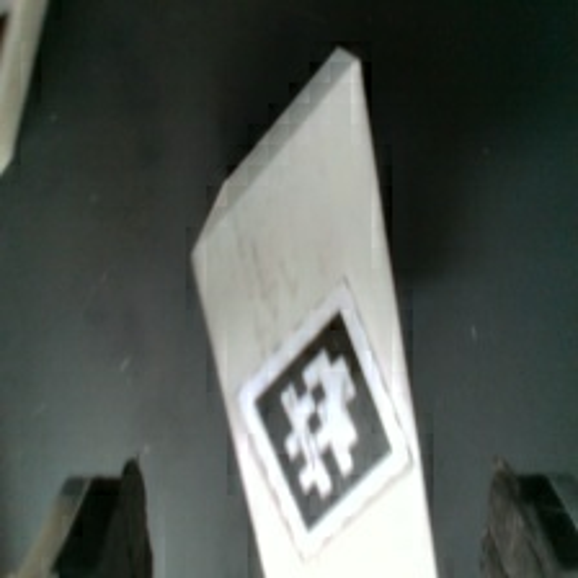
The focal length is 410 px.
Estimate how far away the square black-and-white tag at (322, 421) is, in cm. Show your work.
True span ~ 2.6 cm
Edges: (256, 446), (387, 397)
Apparent span = sqrt((387 - 256)**2 + (446 - 397)**2) = 140 px
Distance = focal length * true span / apparent span = 410 * 2.6 / 140 = 7.6 cm
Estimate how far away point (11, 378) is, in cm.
11.3
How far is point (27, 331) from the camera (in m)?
0.11
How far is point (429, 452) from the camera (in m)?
0.12
